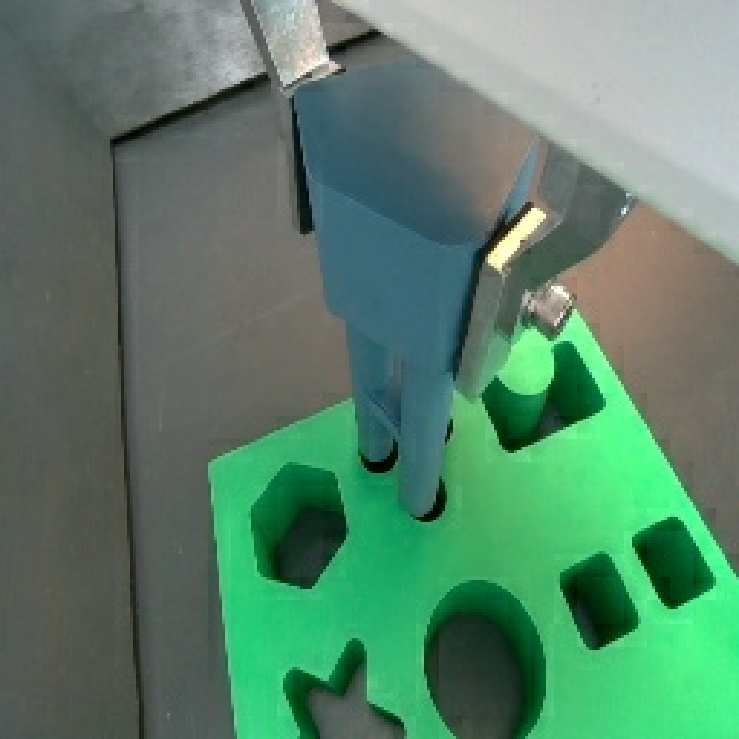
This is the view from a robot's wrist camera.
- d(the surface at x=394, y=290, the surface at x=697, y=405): 27 centimetres
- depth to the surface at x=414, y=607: 21 centimetres
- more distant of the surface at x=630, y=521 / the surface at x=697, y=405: the surface at x=697, y=405
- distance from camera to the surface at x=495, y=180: 12 centimetres
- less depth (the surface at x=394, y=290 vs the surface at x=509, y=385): the surface at x=394, y=290
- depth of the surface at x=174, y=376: 35 centimetres
